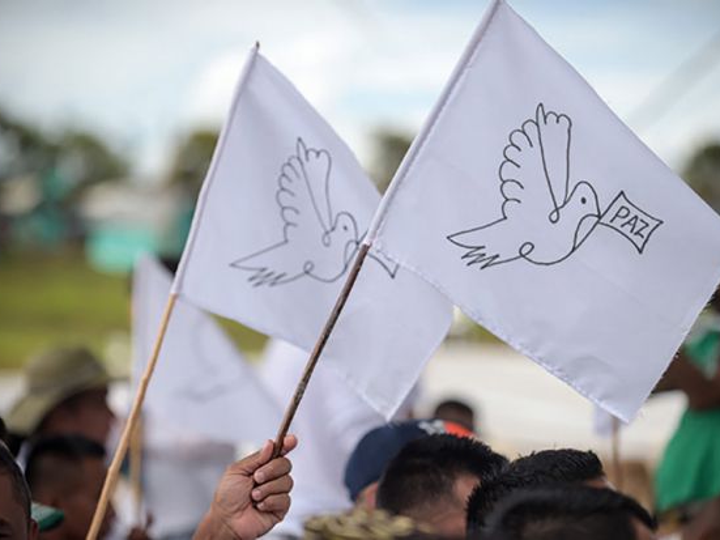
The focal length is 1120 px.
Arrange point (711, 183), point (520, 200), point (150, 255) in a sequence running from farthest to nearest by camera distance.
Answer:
point (711, 183)
point (150, 255)
point (520, 200)

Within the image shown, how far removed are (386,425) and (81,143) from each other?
39.6m

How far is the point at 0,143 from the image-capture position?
36.7 m

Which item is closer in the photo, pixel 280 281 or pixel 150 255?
pixel 280 281

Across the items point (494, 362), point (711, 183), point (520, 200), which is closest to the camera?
point (520, 200)

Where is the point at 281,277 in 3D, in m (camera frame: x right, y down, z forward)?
(-0.22, 0.02, 3.15)

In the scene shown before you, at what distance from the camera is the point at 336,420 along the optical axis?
4036mm

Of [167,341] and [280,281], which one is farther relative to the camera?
[167,341]

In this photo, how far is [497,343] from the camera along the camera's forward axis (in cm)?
2771

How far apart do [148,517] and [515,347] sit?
4.79 feet

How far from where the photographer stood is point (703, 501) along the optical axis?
4256mm

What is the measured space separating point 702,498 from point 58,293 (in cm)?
2701

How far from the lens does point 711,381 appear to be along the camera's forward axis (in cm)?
420

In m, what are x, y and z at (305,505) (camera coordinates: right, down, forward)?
(-0.19, 0.81, 3.85)

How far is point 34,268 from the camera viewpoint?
3049 cm

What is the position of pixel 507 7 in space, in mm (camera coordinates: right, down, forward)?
(337, -600, 2553)

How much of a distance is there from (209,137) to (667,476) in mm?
37646

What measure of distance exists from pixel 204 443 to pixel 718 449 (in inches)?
91.2

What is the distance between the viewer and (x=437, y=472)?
2667 millimetres

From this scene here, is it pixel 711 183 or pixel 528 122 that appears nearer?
pixel 528 122

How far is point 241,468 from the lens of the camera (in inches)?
92.9

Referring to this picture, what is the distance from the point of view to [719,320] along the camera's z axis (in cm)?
451

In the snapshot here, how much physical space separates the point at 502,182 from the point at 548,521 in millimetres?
1086
